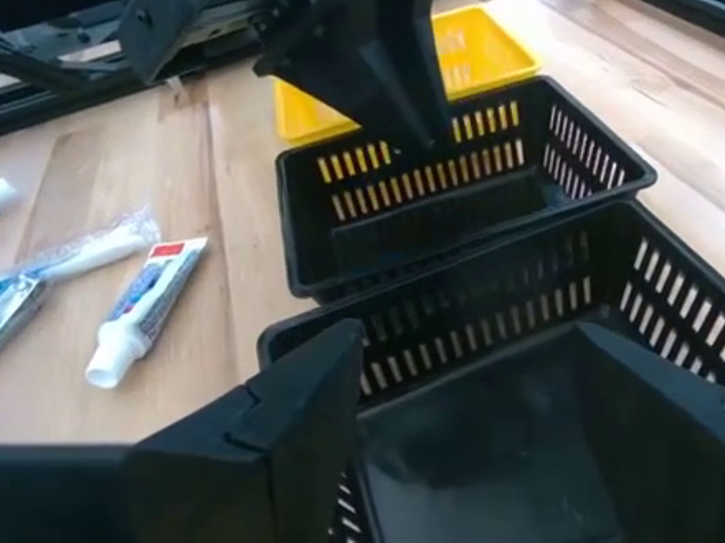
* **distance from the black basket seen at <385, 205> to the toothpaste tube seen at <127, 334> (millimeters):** 148
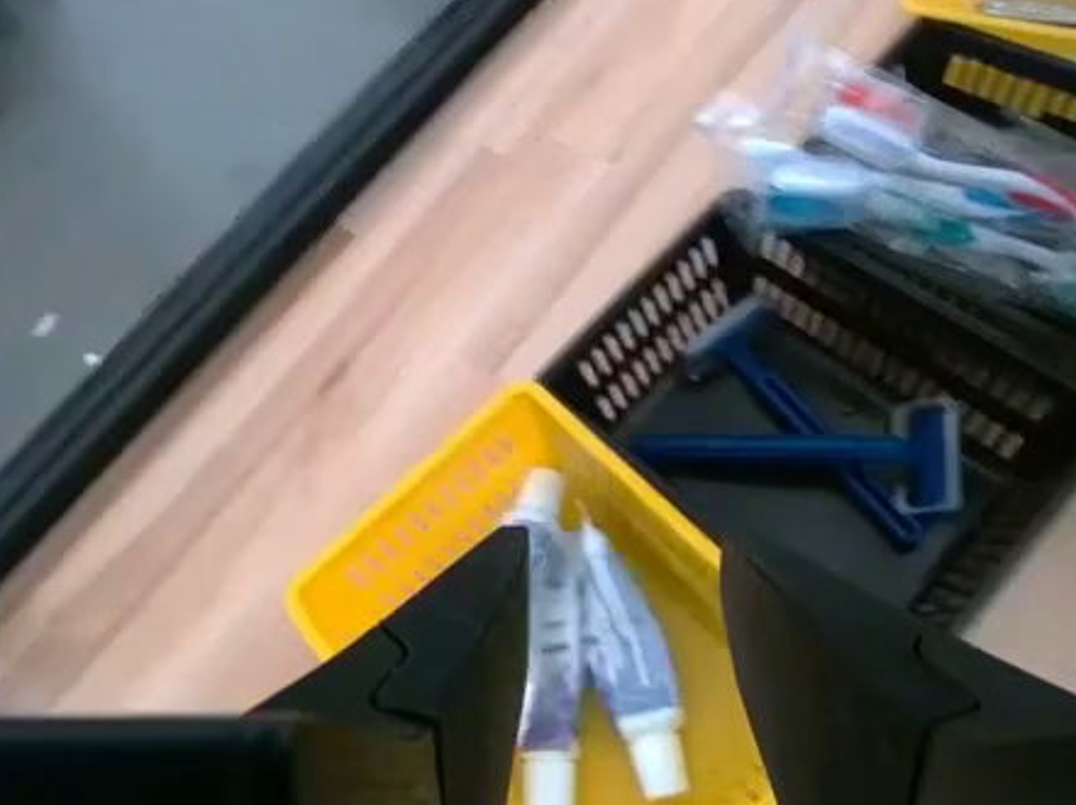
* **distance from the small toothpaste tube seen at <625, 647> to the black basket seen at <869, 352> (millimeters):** 145
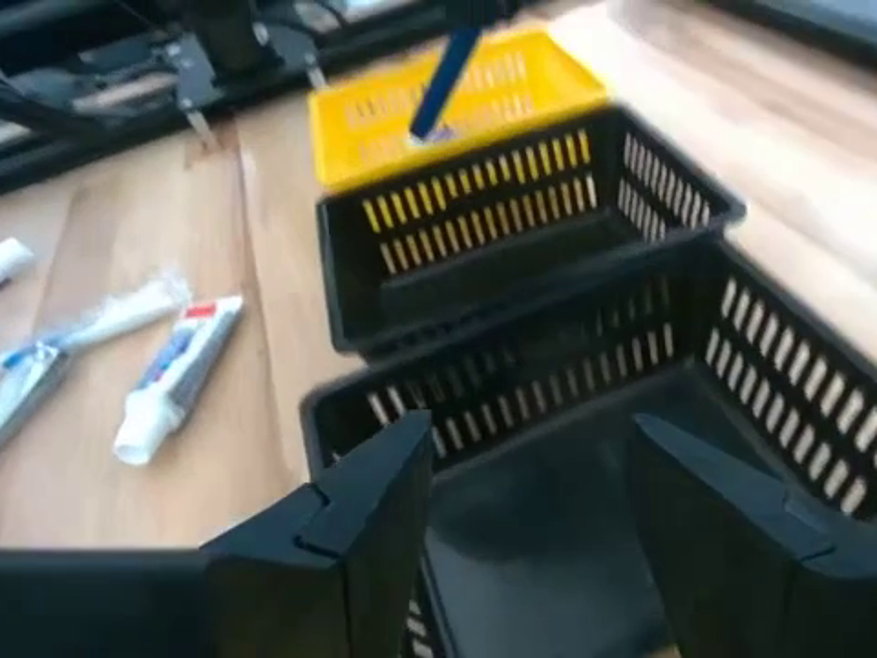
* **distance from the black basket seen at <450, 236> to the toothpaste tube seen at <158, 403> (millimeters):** 155
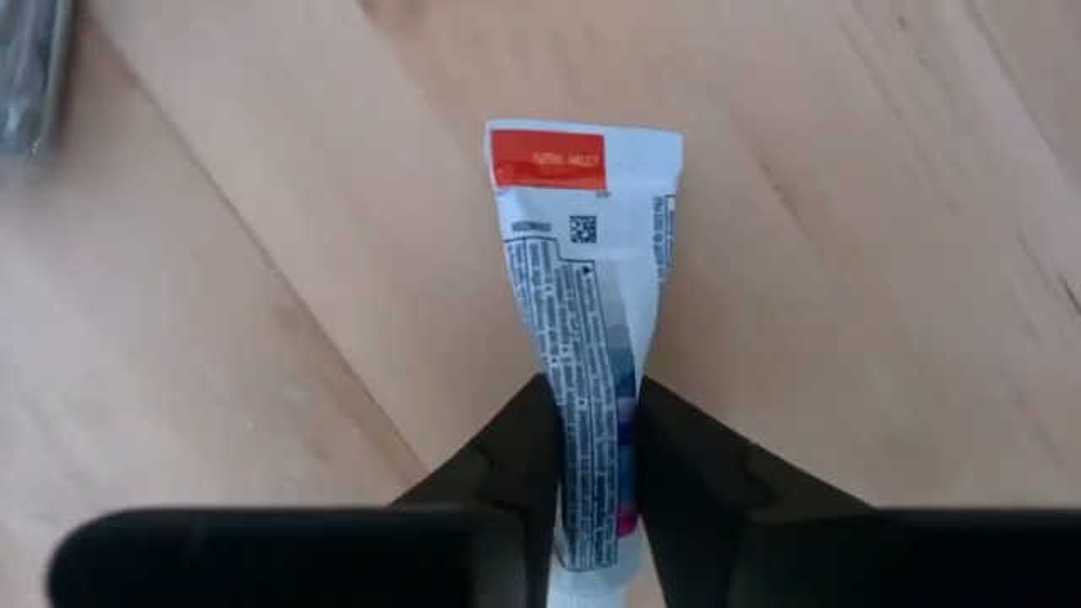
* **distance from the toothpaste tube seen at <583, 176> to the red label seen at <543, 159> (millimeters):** 8
